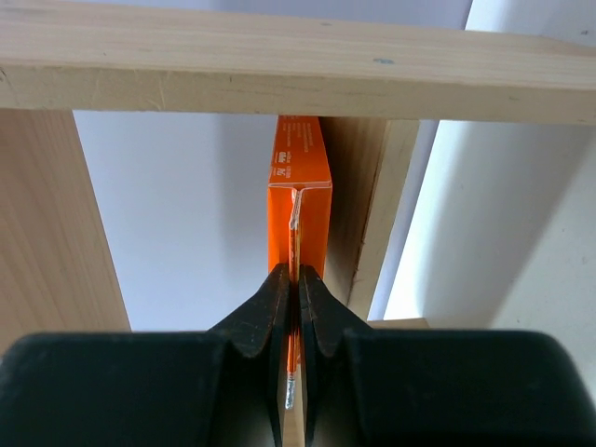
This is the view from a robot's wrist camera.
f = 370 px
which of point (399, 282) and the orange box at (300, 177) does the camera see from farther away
Point (399, 282).
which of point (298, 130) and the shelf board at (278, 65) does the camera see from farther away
Point (298, 130).
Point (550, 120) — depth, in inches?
6.0 in.
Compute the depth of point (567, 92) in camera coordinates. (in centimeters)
14.8 cm.
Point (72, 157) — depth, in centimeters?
30.3 cm.
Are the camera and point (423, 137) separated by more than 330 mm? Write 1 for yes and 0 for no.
1
